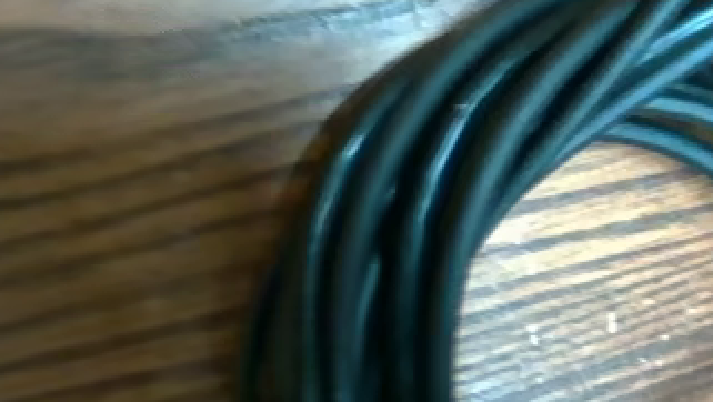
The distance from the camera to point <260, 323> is 98 millimeters.
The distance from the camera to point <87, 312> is 94 millimeters.
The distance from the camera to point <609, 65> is 92 millimeters.
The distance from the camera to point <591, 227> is 107 millimeters.
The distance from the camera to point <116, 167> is 92 millimeters.
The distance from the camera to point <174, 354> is 97 millimeters.
